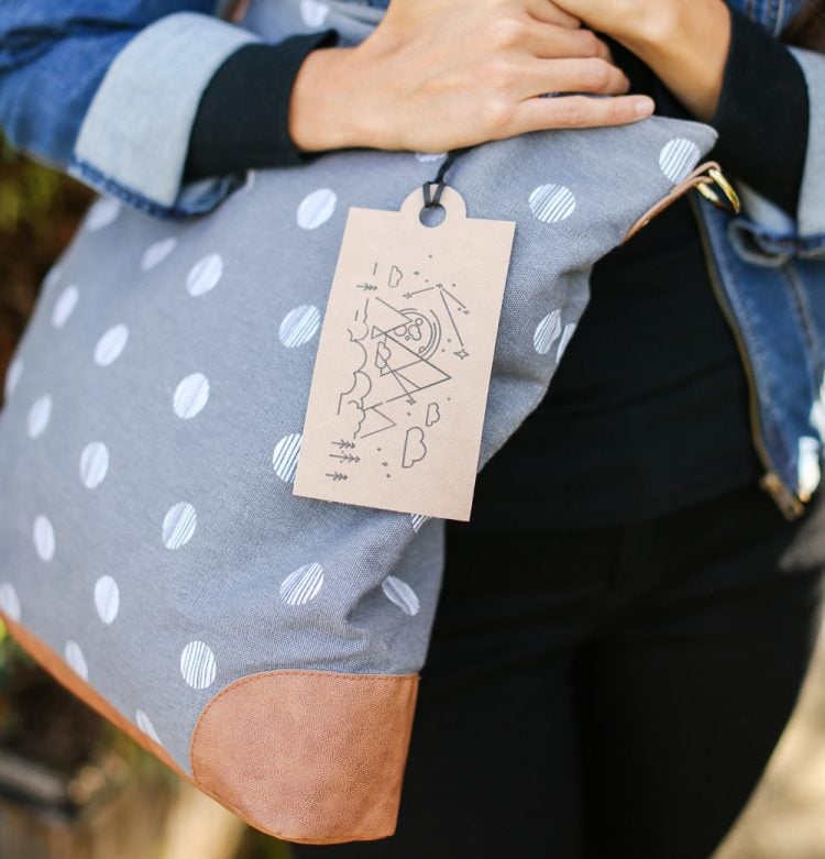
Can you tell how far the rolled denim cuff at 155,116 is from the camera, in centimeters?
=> 69.6 cm
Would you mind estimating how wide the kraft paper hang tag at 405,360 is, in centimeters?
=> 7.5 cm
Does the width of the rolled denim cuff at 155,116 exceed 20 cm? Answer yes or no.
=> no
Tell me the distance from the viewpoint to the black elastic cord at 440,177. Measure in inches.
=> 24.1 in
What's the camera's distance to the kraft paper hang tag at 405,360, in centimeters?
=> 59.7 cm
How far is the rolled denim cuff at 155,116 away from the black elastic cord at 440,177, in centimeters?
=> 17.2 cm
